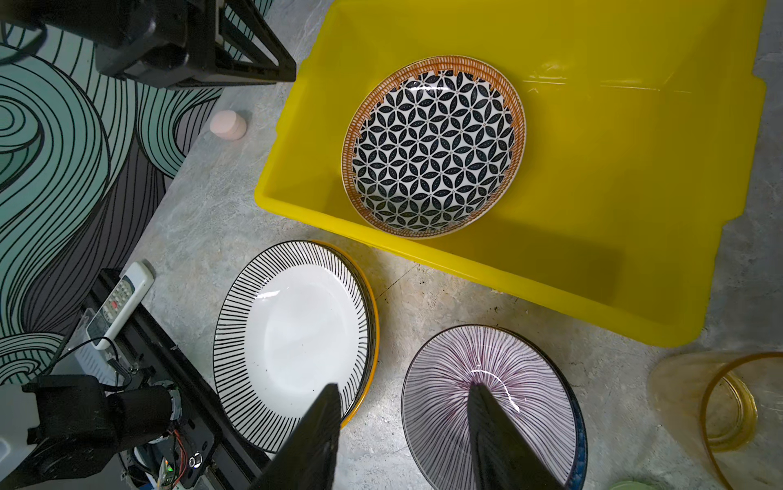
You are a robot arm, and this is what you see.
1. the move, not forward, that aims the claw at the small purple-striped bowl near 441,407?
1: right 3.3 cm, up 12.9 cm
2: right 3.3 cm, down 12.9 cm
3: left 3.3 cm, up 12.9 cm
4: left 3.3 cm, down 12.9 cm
2
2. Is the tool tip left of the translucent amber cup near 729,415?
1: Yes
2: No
1
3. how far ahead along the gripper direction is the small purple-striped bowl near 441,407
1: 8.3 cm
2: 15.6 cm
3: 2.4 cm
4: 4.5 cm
1
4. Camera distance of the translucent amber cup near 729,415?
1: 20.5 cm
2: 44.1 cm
1
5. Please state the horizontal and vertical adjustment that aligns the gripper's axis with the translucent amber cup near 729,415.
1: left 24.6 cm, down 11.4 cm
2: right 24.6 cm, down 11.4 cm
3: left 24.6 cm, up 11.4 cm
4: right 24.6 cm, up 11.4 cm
2
